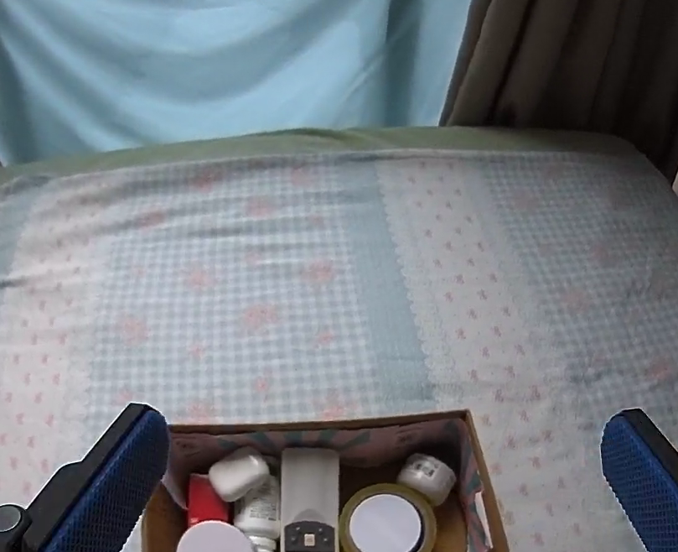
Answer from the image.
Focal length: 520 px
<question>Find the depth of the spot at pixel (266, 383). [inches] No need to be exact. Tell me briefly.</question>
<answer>The distance between the lens and the spot at pixel (266, 383) is 25in.</answer>
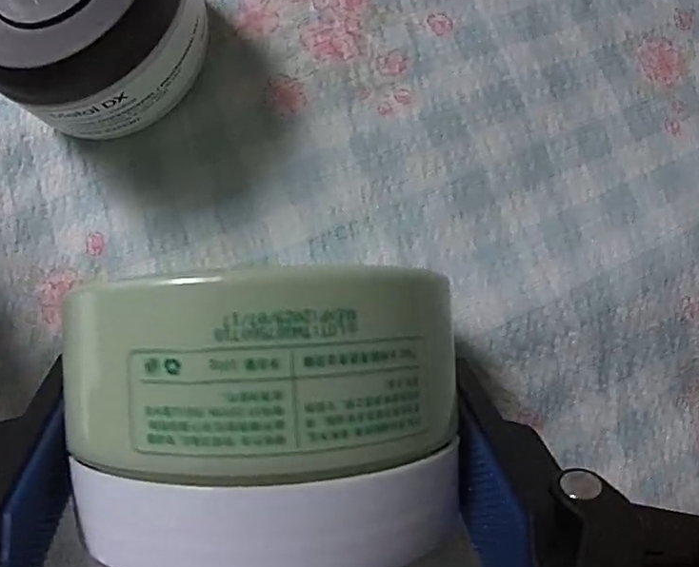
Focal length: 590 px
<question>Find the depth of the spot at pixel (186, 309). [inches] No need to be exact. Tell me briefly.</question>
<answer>The distance between the lens and the spot at pixel (186, 309) is 3in.</answer>
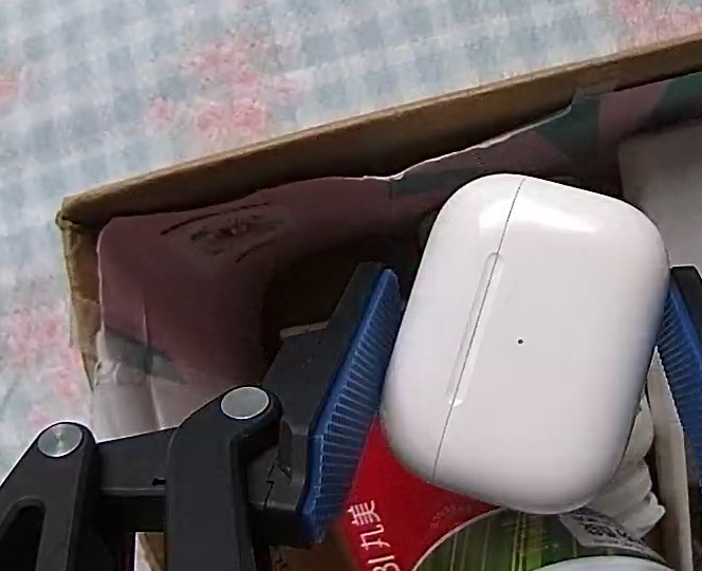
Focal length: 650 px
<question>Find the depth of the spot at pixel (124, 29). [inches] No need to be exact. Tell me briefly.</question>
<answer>The distance between the lens and the spot at pixel (124, 29) is 9in.</answer>
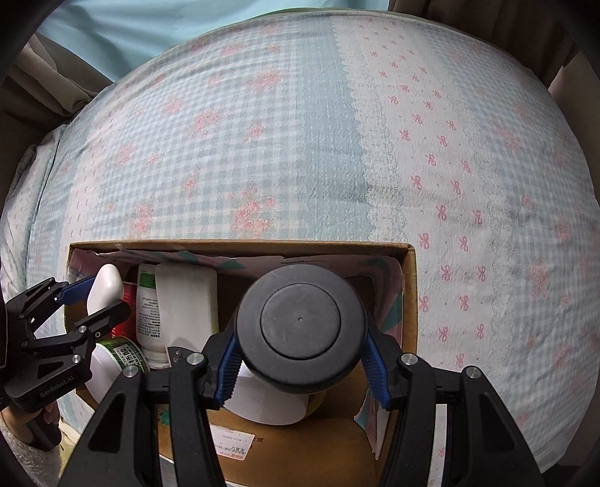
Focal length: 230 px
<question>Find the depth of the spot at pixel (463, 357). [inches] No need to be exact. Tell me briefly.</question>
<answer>The distance between the lens and the spot at pixel (463, 357) is 7in.</answer>
